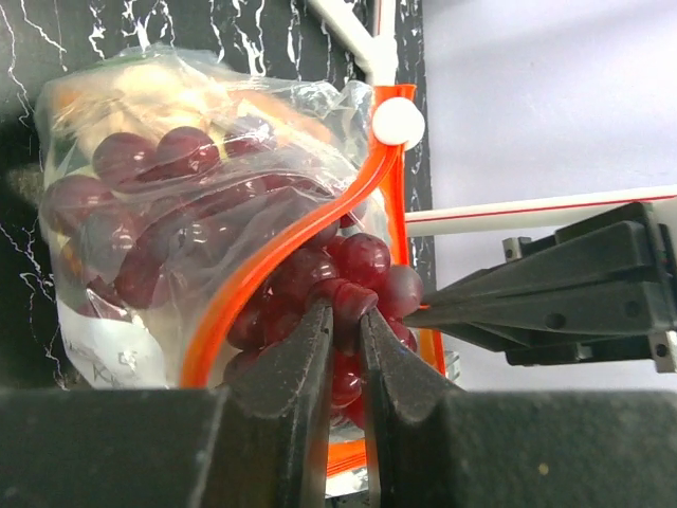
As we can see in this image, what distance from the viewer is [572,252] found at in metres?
0.215

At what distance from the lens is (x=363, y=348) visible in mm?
114

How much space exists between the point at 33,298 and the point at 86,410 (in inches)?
9.26

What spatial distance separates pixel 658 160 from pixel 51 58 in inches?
26.94

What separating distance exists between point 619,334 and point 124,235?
210mm

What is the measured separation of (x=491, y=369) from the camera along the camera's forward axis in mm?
739

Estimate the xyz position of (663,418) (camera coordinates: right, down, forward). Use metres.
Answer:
(0.023, 0.012, 0.032)

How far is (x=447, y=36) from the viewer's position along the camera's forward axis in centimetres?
74.6

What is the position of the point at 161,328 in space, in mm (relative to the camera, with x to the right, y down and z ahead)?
(-65, 27, 170)

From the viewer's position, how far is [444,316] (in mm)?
234

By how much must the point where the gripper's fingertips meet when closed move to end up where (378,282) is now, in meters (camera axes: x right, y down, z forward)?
(0.011, -0.010, 0.006)

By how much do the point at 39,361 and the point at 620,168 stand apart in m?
0.694

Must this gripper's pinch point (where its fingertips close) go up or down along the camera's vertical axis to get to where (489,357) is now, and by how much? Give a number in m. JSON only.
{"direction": "down", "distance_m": 0.150}

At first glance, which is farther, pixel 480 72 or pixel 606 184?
pixel 480 72

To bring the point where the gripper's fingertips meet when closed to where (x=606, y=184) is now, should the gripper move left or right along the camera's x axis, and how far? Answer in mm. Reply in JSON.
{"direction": "right", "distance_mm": 379}

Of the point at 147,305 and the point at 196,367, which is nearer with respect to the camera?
the point at 196,367

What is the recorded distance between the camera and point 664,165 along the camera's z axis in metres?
0.596

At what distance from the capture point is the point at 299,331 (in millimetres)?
115

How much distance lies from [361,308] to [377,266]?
21mm

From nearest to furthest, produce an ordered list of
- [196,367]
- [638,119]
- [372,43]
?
1. [196,367]
2. [372,43]
3. [638,119]

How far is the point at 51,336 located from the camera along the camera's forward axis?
234 millimetres

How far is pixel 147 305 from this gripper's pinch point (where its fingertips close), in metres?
0.075

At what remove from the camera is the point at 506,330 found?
24.5cm

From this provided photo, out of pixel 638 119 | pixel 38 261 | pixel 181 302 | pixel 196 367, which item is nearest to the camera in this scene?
pixel 196 367

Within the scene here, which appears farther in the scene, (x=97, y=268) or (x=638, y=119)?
(x=638, y=119)

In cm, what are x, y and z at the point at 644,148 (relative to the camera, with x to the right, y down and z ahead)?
(41.9, -14.4, 60.8)

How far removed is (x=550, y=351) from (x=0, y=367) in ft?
0.902
